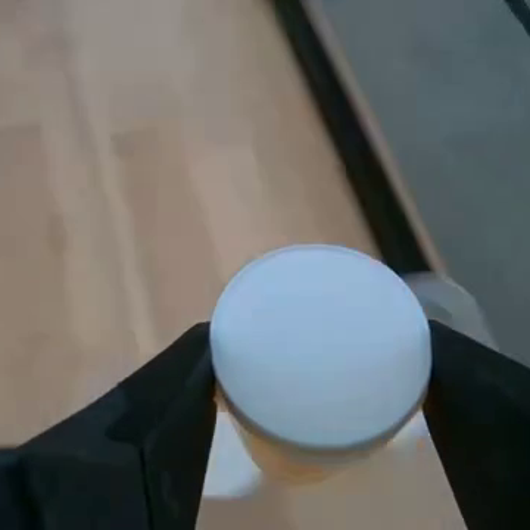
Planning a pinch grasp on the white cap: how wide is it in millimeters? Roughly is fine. 43
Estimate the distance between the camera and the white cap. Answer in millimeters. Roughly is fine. 94
